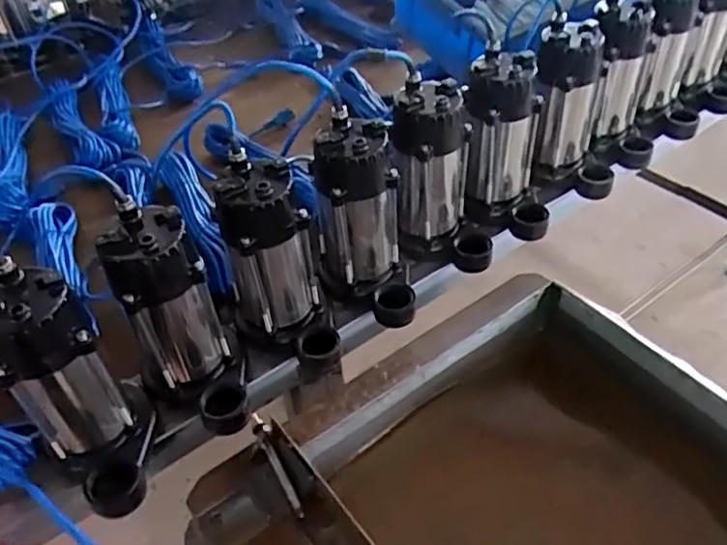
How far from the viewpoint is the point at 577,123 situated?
3.243ft

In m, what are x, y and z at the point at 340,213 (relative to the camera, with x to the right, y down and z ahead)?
(-0.028, -0.072, 0.762)

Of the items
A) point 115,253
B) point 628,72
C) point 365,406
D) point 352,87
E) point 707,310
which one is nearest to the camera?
point 115,253

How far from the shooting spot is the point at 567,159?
102.8cm

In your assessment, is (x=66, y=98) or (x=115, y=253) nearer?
(x=115, y=253)

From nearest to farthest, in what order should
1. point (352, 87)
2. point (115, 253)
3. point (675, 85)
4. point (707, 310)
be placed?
point (115, 253) < point (675, 85) < point (352, 87) < point (707, 310)

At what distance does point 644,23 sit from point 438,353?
1.992 feet

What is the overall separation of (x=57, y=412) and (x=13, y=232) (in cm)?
47.5

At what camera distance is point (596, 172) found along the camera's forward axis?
101.0cm

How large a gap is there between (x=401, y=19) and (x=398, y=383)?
87.4 centimetres

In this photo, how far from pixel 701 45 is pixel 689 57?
0.097 feet

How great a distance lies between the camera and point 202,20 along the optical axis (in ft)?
5.867

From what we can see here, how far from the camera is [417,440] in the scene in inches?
32.26

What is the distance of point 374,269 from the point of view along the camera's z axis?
85.0 cm

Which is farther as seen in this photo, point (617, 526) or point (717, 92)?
point (717, 92)

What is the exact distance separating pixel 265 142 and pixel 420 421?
2.095 feet

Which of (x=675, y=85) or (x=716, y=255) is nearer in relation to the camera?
(x=675, y=85)

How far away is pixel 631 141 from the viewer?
41.62 inches

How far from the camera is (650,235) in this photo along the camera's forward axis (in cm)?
205.4

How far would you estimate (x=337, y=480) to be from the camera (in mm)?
784

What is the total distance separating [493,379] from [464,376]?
0.263 feet

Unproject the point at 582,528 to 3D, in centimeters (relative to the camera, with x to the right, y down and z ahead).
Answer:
(26.5, 30.9, 76.0)

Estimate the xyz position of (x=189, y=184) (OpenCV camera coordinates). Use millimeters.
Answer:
(-281, -143, 1016)
